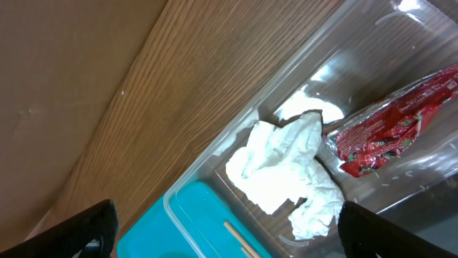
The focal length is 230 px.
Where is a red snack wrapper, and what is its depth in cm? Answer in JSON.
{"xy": [381, 131], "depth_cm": 21.1}
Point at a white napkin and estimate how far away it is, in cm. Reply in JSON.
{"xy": [274, 170], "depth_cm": 26.0}
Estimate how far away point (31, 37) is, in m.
0.22
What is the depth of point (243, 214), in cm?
32.8
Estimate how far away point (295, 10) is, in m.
0.24
